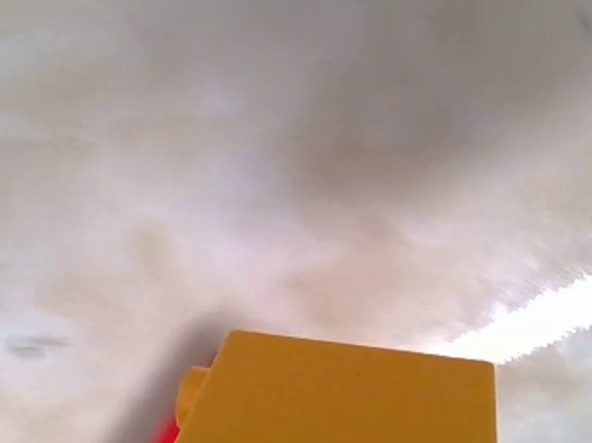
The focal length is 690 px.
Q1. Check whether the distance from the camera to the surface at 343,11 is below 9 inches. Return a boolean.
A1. true

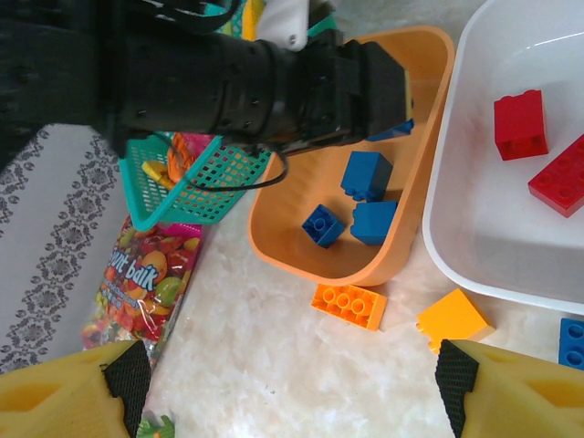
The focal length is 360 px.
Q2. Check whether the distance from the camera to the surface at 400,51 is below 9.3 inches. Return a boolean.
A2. false

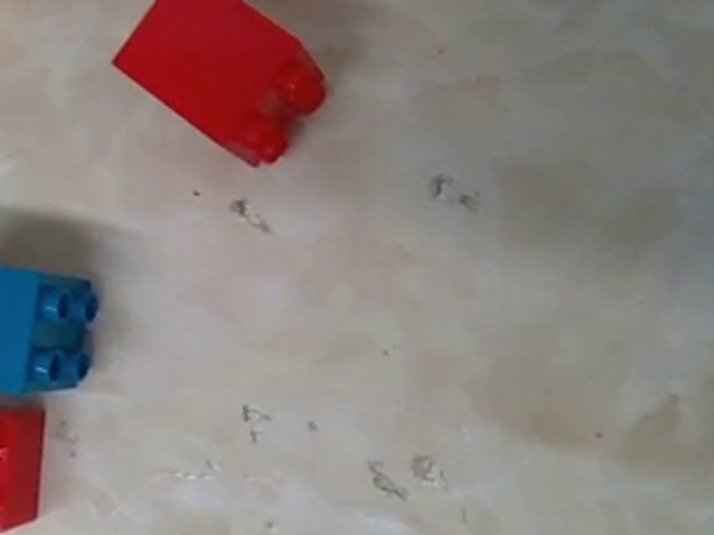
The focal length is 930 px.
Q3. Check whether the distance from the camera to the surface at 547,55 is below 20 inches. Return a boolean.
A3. true

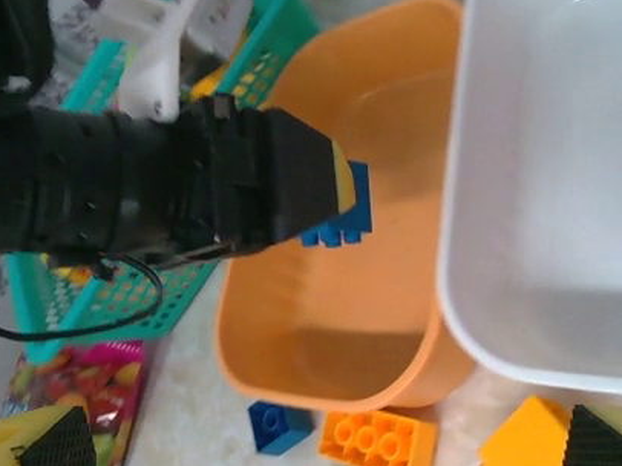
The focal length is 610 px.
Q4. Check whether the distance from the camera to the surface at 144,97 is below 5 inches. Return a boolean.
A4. false

